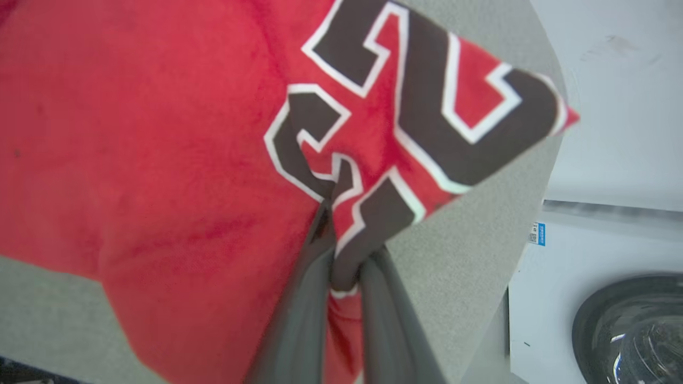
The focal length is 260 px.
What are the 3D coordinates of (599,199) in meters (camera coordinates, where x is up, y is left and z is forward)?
(-0.028, -0.736, 0.713)

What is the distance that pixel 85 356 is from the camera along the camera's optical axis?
0.419ft

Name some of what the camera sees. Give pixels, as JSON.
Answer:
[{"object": "dark glass", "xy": [635, 330]}]

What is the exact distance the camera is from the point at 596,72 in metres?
0.453

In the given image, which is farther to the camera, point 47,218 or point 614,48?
point 614,48

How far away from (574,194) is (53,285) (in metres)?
1.047

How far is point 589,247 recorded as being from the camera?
716 millimetres

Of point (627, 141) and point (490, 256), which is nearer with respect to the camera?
point (490, 256)

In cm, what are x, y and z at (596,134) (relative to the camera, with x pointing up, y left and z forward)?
(12.2, -56.7, 55.5)

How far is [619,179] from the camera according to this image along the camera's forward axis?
0.618 m

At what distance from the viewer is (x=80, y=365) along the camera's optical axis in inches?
5.04

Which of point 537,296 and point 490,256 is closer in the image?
point 490,256

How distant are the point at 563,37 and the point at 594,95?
0.471 feet

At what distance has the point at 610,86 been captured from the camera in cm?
45.7

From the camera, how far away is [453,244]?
223 mm

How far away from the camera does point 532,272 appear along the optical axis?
0.877m

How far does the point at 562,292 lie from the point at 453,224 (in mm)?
842

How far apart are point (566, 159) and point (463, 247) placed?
65.6 cm
